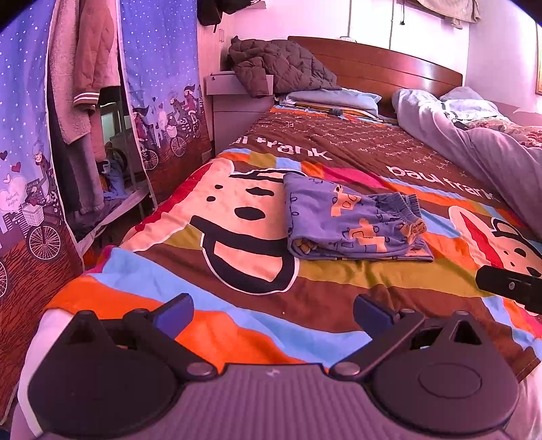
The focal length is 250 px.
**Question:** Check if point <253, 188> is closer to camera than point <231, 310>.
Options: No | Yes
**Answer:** No

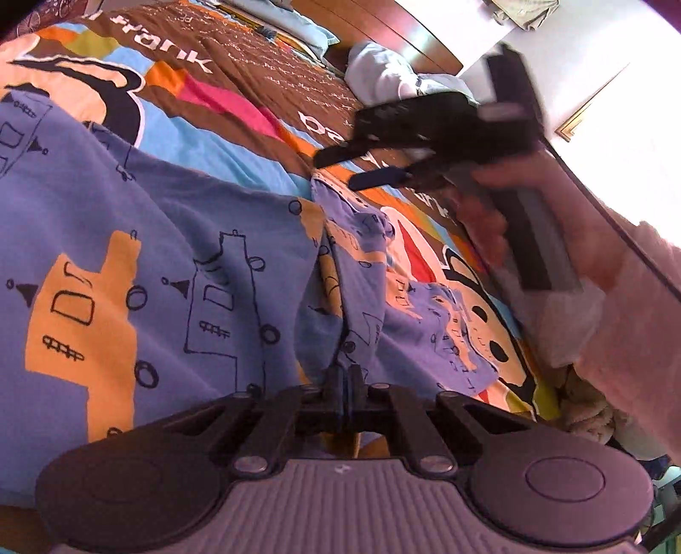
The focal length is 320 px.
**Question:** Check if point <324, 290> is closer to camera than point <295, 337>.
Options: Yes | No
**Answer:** No

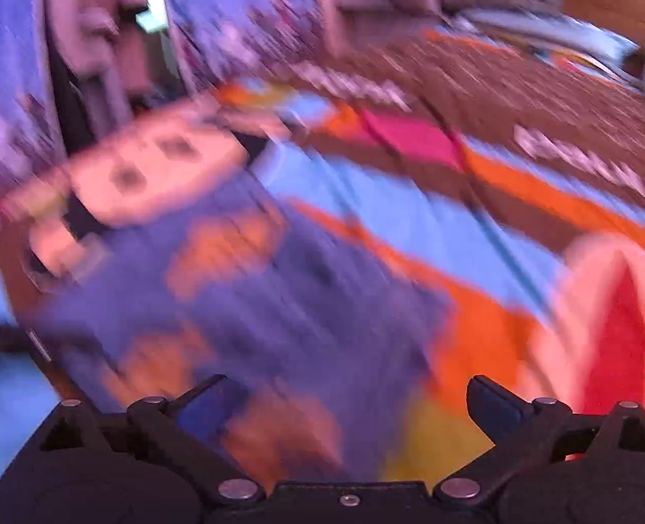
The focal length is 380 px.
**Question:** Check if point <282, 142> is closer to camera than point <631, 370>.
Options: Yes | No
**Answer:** No

